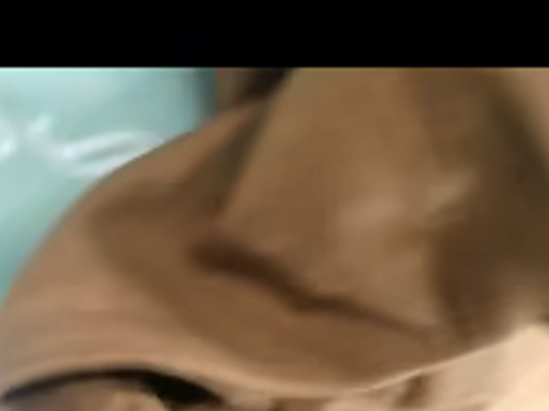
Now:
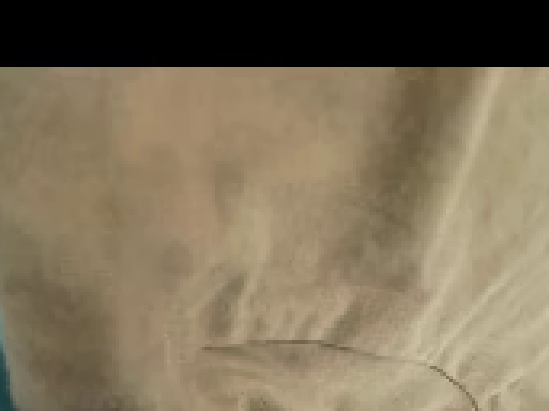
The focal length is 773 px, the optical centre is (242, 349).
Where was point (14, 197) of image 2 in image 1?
out of view
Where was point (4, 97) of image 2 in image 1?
out of view
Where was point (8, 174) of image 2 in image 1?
out of view
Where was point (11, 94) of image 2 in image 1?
out of view
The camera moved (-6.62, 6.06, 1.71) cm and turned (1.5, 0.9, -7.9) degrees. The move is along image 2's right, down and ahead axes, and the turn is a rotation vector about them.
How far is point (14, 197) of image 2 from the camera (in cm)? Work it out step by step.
In image 1: out of view, so can't triangulate
Estimated depth ≈ 11.2 cm
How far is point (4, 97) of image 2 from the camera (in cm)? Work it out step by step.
In image 1: out of view, so can't triangulate
Estimated depth ≈ 10.3 cm
